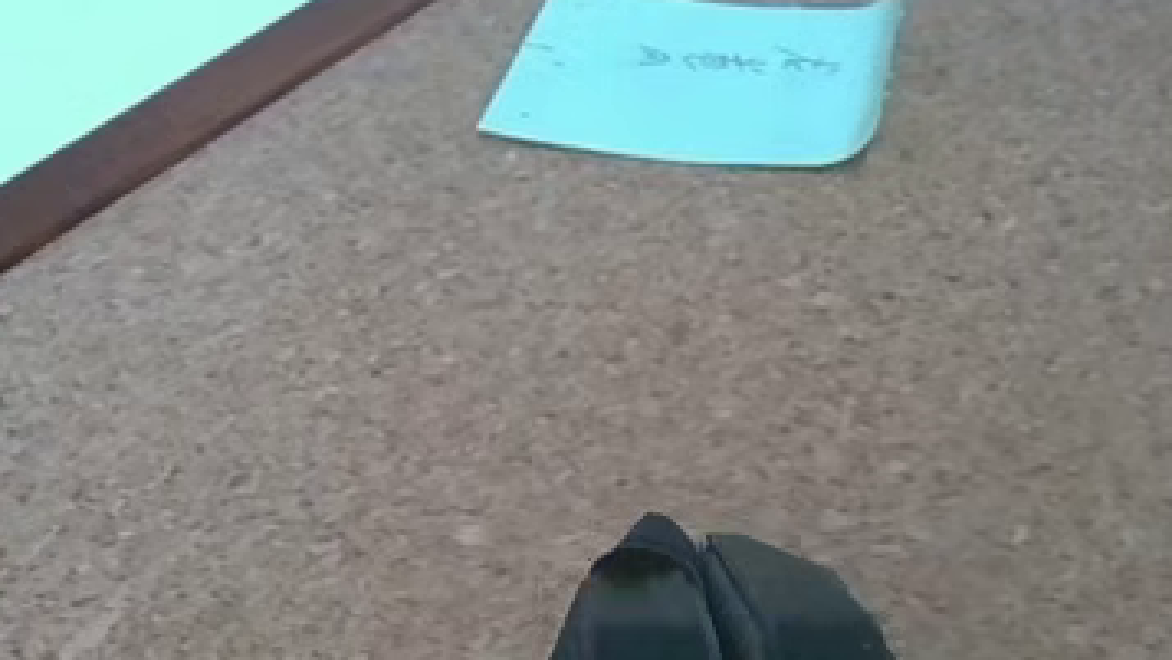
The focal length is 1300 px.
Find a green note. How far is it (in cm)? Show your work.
Position in the image: (651, 77)
Endpoints: (507, 73), (888, 73)
Size in the image = 888 - 507 = 381 px
True size ~ 6.5 cm
Depth = focal length * true size / size in the image = 1300 * 6.5 / 381 = 22.2 cm
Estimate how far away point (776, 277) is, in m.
0.18
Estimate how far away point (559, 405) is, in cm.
17.1
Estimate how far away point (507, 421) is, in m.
0.17
